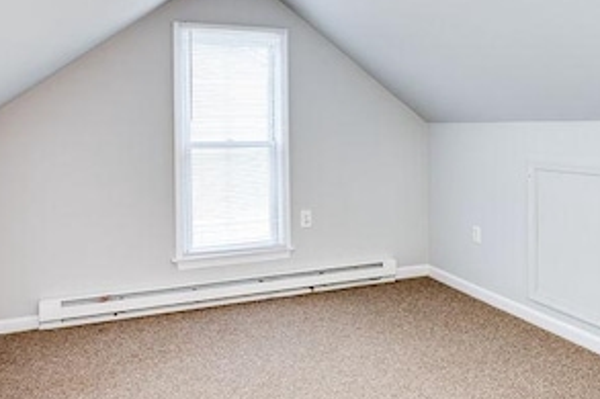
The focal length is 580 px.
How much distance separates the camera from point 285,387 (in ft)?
8.76

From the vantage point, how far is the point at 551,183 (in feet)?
10.3

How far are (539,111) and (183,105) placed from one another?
6.94 feet

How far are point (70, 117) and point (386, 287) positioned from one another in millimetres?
2348

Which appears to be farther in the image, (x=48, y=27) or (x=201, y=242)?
(x=201, y=242)

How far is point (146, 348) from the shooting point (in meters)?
3.13

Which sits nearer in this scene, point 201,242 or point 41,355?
point 41,355

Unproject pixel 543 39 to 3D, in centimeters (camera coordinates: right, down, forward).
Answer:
(106, -70, 241)

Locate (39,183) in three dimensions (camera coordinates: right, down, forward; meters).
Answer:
(-1.49, -0.11, 3.38)

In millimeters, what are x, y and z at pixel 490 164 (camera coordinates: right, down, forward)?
(1218, -234, 3636)

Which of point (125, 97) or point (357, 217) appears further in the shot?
point (357, 217)

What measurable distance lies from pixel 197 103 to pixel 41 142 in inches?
36.8

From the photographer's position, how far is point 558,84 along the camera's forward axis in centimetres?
270

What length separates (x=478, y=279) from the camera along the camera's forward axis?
3862mm

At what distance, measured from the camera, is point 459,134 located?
391cm

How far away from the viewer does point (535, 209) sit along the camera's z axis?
10.7 feet

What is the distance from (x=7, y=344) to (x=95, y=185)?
0.95 meters

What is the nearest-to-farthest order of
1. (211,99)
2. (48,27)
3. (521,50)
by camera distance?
(48,27), (521,50), (211,99)

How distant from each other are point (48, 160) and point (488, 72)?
2532mm

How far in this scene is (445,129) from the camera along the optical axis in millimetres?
4070

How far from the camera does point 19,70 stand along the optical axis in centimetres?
246

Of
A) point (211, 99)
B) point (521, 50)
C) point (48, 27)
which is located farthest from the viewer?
point (211, 99)

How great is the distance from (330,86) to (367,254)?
4.04 feet
